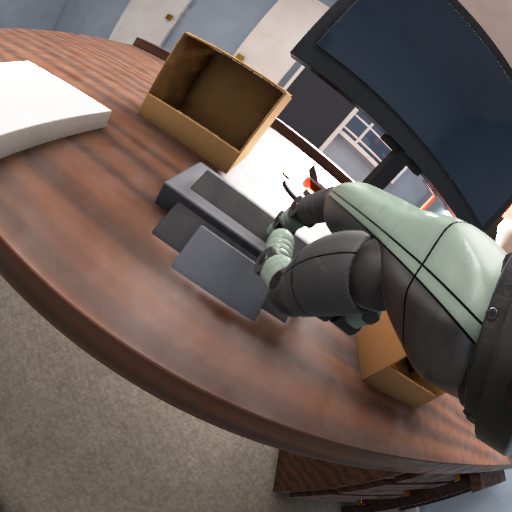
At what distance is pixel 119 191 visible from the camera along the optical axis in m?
0.204

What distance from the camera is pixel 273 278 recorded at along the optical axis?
13.9 centimetres

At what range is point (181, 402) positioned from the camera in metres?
0.152

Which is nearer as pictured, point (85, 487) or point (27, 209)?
point (27, 209)

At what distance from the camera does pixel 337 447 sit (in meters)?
0.163

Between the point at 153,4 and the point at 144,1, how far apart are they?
16.7cm

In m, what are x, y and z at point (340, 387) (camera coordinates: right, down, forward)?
(0.077, 0.120, 0.206)

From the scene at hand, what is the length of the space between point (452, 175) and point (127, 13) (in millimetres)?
3902

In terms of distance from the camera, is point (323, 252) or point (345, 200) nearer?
point (323, 252)

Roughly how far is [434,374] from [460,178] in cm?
82.8

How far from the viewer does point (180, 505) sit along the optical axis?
514 mm

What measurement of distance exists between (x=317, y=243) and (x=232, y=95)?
0.449 m

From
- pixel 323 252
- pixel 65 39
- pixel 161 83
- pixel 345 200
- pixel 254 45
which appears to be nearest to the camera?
pixel 323 252

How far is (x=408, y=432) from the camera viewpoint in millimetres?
213

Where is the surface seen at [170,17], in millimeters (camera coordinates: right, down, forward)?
(-1004, -2799, 1993)

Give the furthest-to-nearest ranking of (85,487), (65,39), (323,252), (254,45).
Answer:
(254,45) → (65,39) → (85,487) → (323,252)

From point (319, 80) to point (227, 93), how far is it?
254.1 centimetres

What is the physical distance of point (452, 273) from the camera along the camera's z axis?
0.181 feet

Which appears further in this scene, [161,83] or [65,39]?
[65,39]

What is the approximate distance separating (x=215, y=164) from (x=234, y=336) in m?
0.271

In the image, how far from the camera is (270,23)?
1.990m

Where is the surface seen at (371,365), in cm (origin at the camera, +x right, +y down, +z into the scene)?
(11.9, 11.3, 23.2)

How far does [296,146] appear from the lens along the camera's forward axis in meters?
1.104
